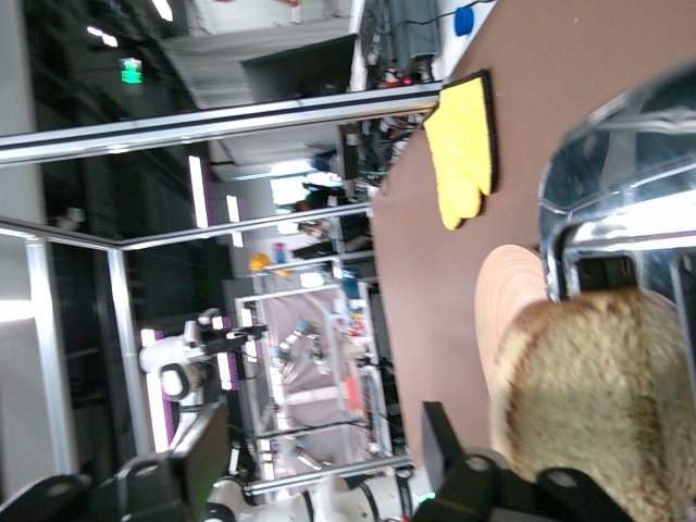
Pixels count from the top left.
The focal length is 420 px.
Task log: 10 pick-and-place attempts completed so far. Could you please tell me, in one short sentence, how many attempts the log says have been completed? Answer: The log says 10 pick-and-place attempts have been completed.
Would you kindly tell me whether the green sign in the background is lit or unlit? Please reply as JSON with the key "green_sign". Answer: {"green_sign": "lit"}
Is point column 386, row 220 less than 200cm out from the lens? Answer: Yep.
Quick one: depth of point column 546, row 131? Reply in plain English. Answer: Around 48.7cm.
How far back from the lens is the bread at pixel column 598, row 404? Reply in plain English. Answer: It's 15.7cm away.
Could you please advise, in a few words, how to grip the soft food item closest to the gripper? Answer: Gently, without squashing it
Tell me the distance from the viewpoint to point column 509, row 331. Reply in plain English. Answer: It's about 19.2cm away.
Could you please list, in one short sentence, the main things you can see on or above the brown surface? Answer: There is a slice of bread, a shiny metal appliance, a yellow mitt with dark trim and a pale round item.
